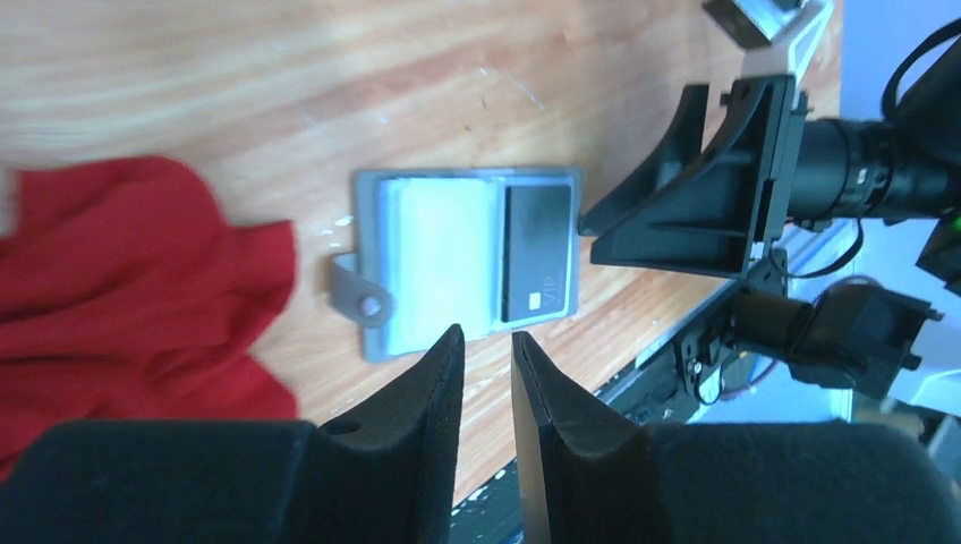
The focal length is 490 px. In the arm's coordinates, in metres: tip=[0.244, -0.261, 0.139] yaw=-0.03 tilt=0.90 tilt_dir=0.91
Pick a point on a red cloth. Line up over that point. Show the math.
Red cloth: at (145, 289)
Spot straight below the gripper: (362, 282)
Offset right in the picture ≈ -0.084 m
Offset up in the picture ≈ 0.006 m
Picture right, in the arm's axes = (cos(yaw), sin(yaw)) = (cos(-0.03), sin(-0.03)) = (1.000, -0.030)
Picture up, in the arm's axes = (-sin(yaw), cos(yaw)) = (0.030, 1.000)
Move = offset right × picture right + offset up × picture up = -0.084 × (1.000, -0.030) + 0.006 × (0.030, 1.000) = (-0.084, 0.009) m
Target = tip + move = (0.244, -0.261) + (-0.084, 0.009) = (0.160, -0.252) m
Length of the move = √((-0.084)² + 0.009²) = 0.084 m
Already lined up (within 0.02 m)? 0.084 ≥ 0.02, so no
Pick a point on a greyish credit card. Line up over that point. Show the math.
Greyish credit card: at (538, 229)
Spot straight below the gripper: (362, 282)
Offset right in the picture ≈ 0.124 m
Offset up in the picture ≈ 0.019 m
Picture right, in the arm's axes = (cos(yaw), sin(yaw)) = (cos(-0.03), sin(-0.03)) = (1.000, -0.030)
Picture up, in the arm's axes = (-sin(yaw), cos(yaw)) = (0.030, 1.000)
Move = offset right × picture right + offset up × picture up = 0.124 × (1.000, -0.030) + 0.019 × (0.030, 1.000) = (0.125, 0.015) m
Target = tip + move = (0.244, -0.261) + (0.125, 0.015) = (0.369, -0.246) m
Length of the move = √(0.125² + 0.015²) = 0.126 m
Already lined up (within 0.02 m)? 0.126 ≥ 0.02, so no
